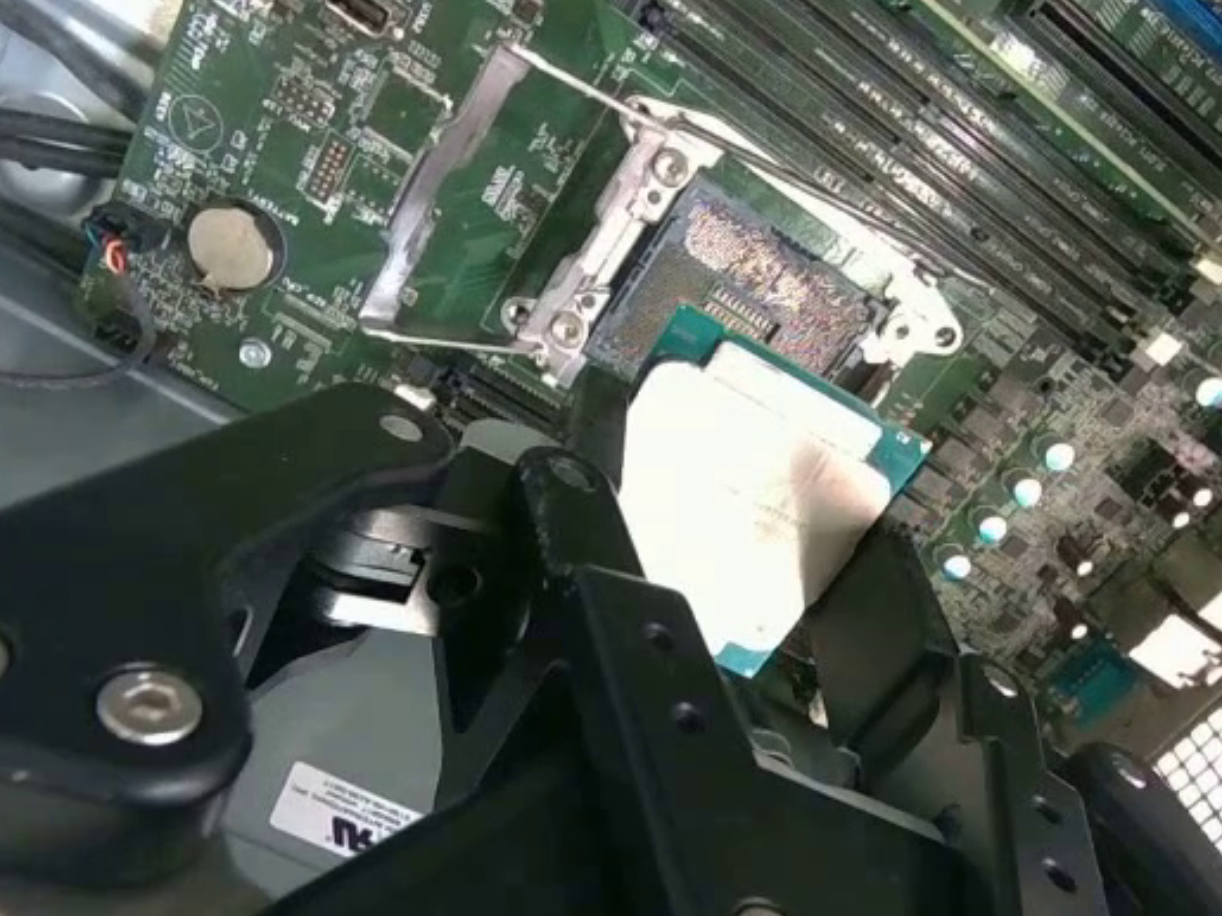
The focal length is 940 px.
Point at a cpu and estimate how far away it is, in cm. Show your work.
Location: (748, 509)
Opposite edges: (627, 435), (842, 565)
Size in the image = √((842 − 627)² + (565 − 435)²) = 251 px
True size ≈ 4.0 cm
Distance = focal length × true size ÷ size in the image = 940 × 4.0 ÷ 251 = 15.0 cm
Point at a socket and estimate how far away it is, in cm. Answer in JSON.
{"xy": [748, 271], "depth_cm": 23.2}
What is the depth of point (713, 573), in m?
0.150
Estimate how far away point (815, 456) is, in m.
0.141
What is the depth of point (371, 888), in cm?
6.3
